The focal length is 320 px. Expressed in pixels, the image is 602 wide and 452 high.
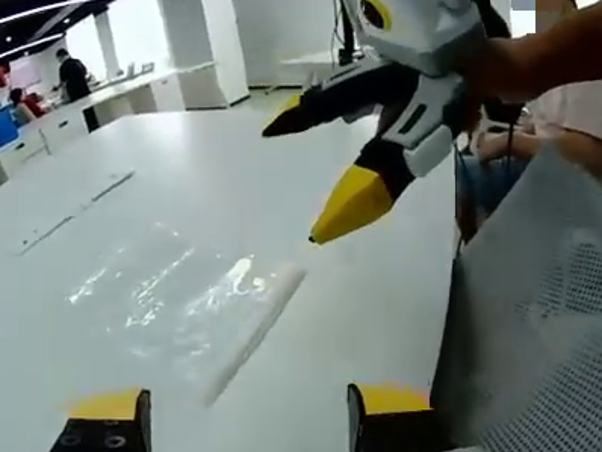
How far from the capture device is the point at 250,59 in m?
4.787

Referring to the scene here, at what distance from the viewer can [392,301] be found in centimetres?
28.7

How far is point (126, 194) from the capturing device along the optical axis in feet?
1.693

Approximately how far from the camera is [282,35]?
440.1 cm

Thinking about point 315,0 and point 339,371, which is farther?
point 315,0

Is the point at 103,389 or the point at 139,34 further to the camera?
the point at 139,34

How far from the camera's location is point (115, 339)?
0.256 meters

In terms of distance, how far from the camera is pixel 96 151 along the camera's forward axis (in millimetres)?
797

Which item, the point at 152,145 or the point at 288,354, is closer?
the point at 288,354

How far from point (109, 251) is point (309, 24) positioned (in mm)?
4891

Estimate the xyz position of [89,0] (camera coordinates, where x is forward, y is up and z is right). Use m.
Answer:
(4.060, 4.551, -3.804)

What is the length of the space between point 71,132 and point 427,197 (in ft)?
8.444

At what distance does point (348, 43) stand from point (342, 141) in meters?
0.422

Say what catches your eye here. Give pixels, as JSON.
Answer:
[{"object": "clear plastic zip bag", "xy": [182, 310]}]

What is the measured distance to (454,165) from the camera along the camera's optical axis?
0.527 m

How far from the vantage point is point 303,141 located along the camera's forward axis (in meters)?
0.647

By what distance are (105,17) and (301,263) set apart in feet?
22.893

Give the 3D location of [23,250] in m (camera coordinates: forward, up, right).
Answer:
(0.390, -0.036, -0.464)
